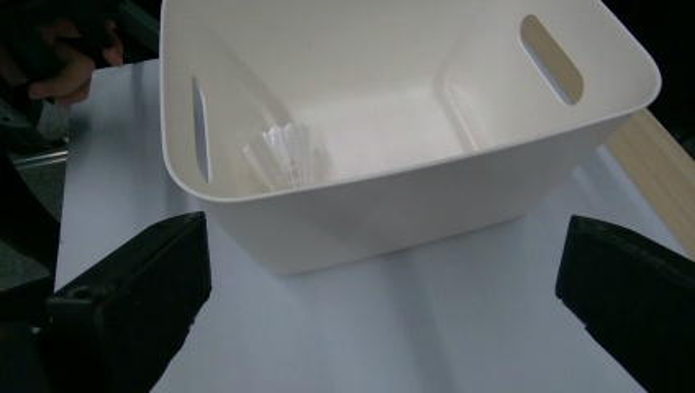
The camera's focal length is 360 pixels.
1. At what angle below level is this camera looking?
63 deg
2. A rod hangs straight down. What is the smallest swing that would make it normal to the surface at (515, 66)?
87 deg
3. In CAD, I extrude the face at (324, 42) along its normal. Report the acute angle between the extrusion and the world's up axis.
85 deg
